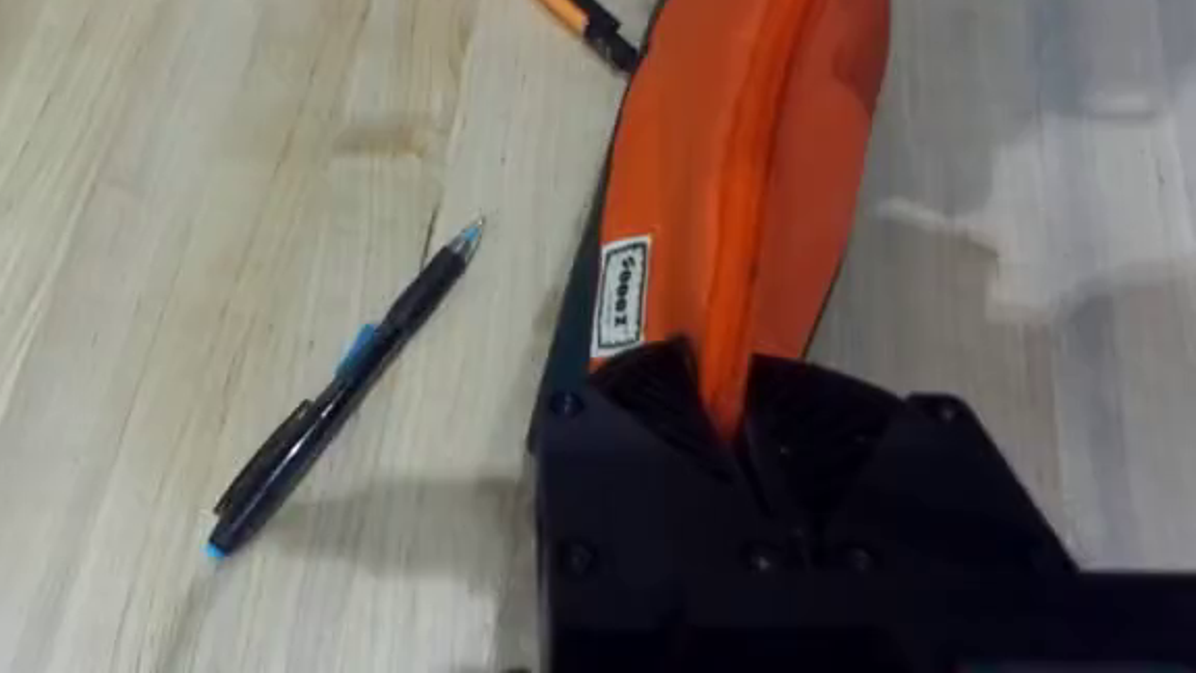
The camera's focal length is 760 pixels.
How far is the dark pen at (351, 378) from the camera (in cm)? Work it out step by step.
Real span: about 14.4 cm
Endpoints: (210, 549), (481, 223)
Span in pixels = sqrt((481 - 210)^2 + (549 - 223)^2) = 424 px
Distance = focal length * real span / span in pixels = 760 * 14.4 / 424 = 25.8 cm
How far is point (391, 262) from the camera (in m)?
0.28
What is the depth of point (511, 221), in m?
0.29
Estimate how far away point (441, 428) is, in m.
0.26
